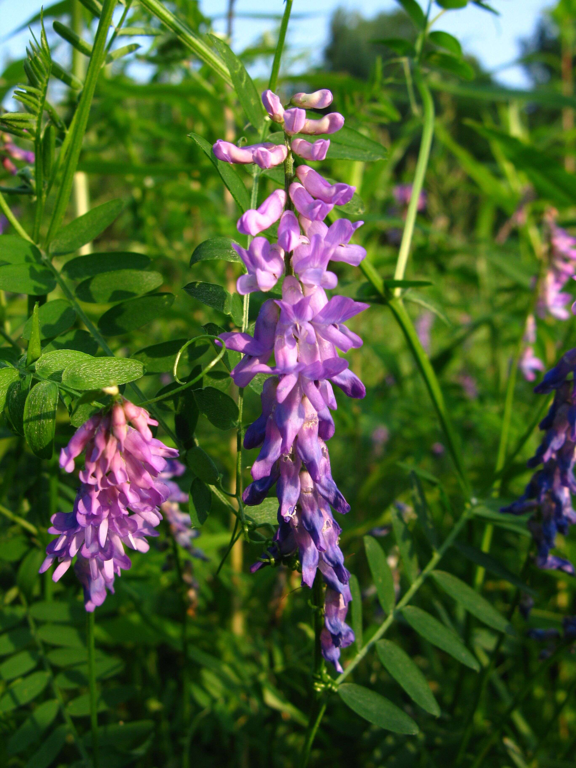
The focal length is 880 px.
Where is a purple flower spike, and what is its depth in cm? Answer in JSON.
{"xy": [295, 361], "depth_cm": 12.3}
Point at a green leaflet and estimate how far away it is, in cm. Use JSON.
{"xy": [242, 84], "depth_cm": 15.0}
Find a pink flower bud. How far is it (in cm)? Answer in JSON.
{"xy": [250, 154], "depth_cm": 12.5}
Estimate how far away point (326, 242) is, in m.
0.12
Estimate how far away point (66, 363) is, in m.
0.14
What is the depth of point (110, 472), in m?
0.13
